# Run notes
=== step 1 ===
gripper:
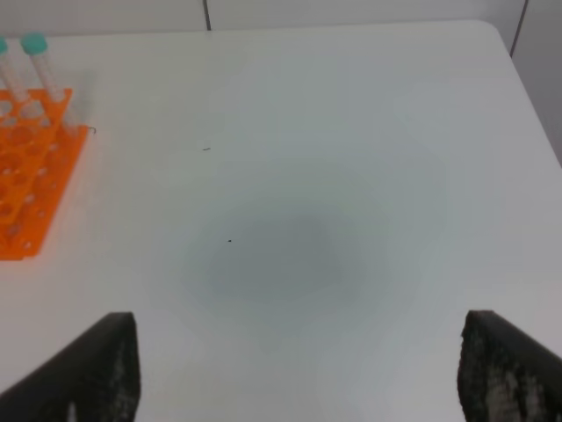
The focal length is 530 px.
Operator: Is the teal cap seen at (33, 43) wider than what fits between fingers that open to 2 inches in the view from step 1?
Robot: no
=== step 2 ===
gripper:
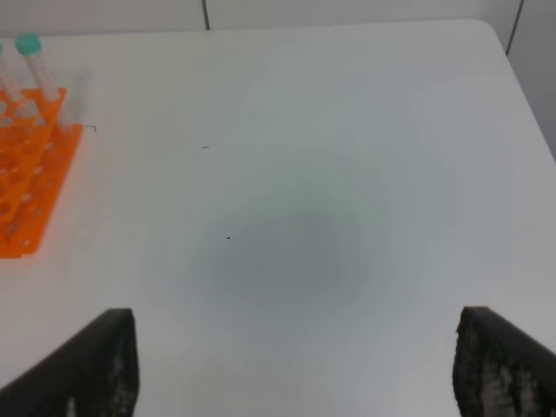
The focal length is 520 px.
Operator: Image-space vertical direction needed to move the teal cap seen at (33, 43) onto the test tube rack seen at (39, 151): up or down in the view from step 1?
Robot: down
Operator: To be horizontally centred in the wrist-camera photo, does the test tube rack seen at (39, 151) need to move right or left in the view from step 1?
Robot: right
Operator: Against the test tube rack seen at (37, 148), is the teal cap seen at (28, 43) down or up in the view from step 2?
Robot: up
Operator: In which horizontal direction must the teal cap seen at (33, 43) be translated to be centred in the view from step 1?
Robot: right
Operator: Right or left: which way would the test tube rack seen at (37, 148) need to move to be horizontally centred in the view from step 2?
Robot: right
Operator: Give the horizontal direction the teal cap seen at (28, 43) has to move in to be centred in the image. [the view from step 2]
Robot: right
